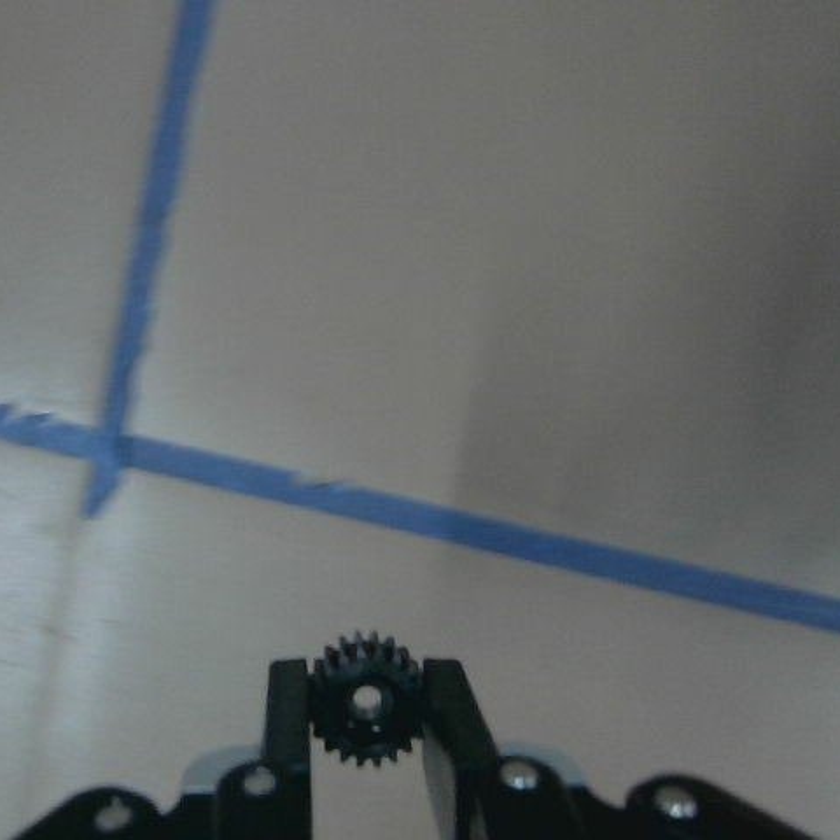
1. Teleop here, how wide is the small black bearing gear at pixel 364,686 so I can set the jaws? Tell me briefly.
Probably around 1.9 centimetres.
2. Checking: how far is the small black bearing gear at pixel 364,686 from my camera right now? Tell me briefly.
Maybe 14.1 centimetres.
